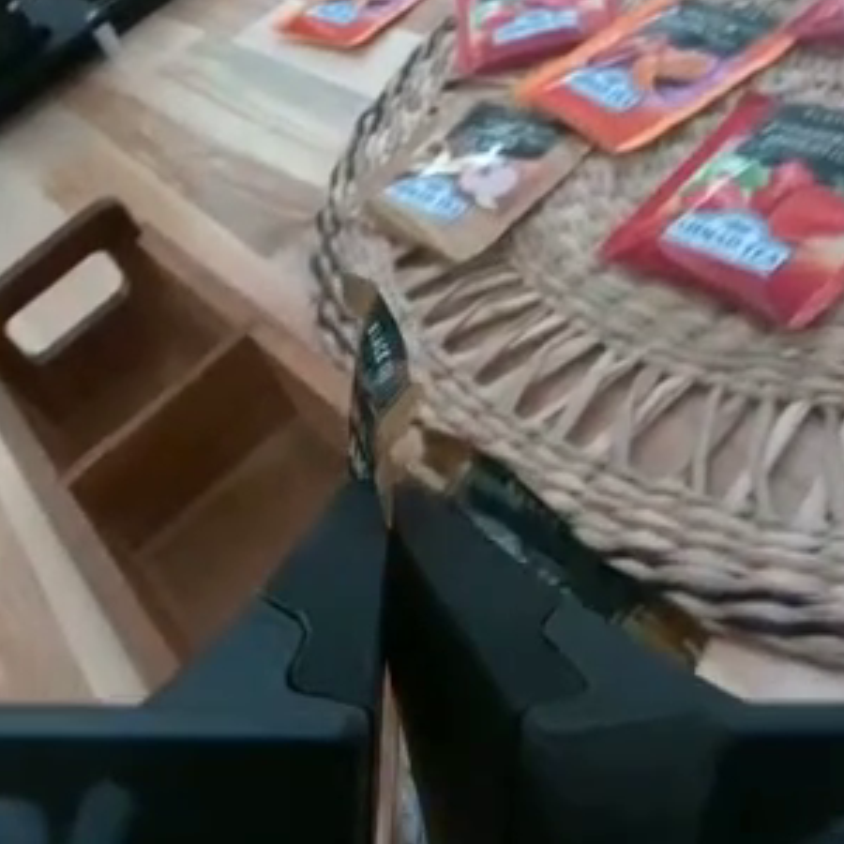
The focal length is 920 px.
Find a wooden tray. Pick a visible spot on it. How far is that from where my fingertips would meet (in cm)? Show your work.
Where the fingertips would meet: at (381, 511), depth ≈ 10.9 cm
Wooden tray: at (167, 417), depth ≈ 25.0 cm
Ahead = object depth − fingertip depth = 25.0 − 10.9 = 14.1 cm
Right of the fingertips ≈ -4.5 cm
Down from the fingertips ≈ -0.1 cm
Total distance = √(ahead² + right² + down²) = √(14.1² + (-4.5)² + (-0.1)²) = 14.8 cm
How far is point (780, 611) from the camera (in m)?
0.187
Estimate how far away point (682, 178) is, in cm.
27.2
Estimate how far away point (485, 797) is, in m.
0.068
